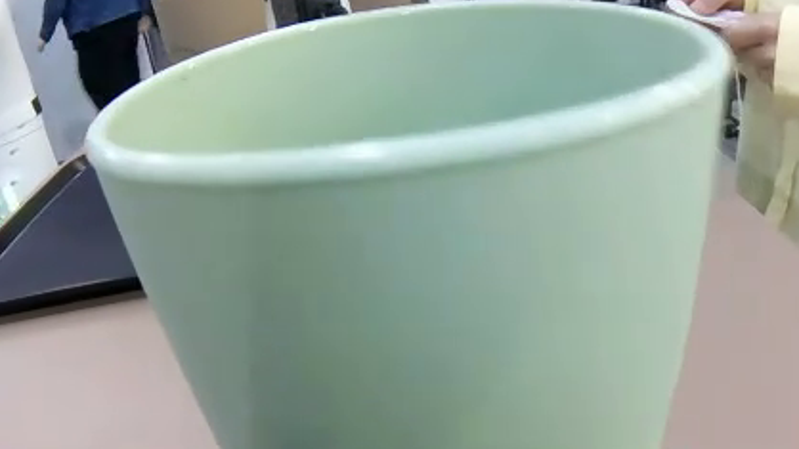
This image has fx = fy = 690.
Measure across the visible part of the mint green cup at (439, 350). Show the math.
Real size ≈ 5.9 cm
Edges: (170, 340), (680, 359)
Size in pixels = √((680 - 170)² + (359 - 340)²) = 510 px
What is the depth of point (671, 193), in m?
0.062
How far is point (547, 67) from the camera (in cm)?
10.8
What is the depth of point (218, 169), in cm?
5.5
